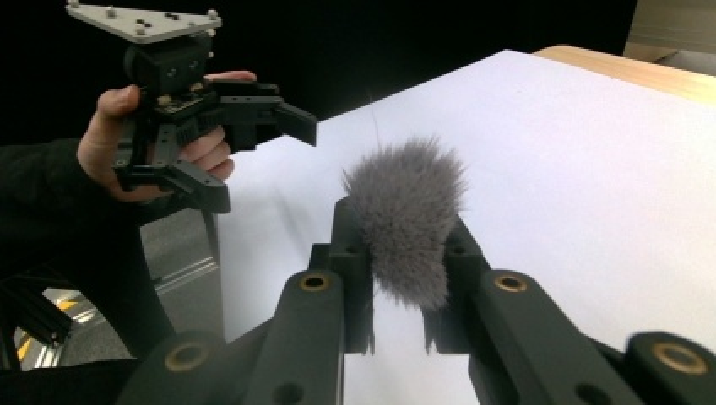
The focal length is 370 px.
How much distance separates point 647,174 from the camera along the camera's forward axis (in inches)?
12.17

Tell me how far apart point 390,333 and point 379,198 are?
19.1 cm

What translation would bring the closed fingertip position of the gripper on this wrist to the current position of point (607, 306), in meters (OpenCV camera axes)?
(0.150, 0.060, 0.119)

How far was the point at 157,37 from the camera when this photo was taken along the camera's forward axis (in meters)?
0.241

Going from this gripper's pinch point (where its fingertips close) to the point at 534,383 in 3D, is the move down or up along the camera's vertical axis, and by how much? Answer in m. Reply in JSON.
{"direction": "down", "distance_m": 0.019}

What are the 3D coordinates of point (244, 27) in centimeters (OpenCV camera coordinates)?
(-24.6, -37.7, 79.3)

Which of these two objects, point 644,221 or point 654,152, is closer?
point 644,221

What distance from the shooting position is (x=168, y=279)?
4.363 ft

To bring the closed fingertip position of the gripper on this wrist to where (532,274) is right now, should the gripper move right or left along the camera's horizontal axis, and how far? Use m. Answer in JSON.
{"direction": "right", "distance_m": 0.117}

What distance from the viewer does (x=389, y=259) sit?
82 mm

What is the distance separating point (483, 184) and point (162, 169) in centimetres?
27.1

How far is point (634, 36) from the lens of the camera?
4.680 ft

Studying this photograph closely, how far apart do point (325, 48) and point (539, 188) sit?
0.702 metres

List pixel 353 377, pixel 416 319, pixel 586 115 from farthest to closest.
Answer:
pixel 586 115
pixel 416 319
pixel 353 377

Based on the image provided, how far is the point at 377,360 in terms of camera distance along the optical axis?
0.791ft

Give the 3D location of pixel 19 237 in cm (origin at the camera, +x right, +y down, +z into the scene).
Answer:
(-30.3, 3.2, 32.7)

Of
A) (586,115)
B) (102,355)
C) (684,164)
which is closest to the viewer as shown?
(684,164)

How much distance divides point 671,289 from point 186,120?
34.7cm

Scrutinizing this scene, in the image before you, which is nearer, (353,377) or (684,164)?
(353,377)

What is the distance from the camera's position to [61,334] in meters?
1.289

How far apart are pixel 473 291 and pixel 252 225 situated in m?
0.344

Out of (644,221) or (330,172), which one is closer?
(644,221)

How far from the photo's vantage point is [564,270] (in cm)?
25.8

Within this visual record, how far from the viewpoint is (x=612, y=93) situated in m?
0.418

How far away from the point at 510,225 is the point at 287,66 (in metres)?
0.717

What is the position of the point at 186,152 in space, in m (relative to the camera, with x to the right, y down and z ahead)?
(-0.133, -0.038, 0.285)

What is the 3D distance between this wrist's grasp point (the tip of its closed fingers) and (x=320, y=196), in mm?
293
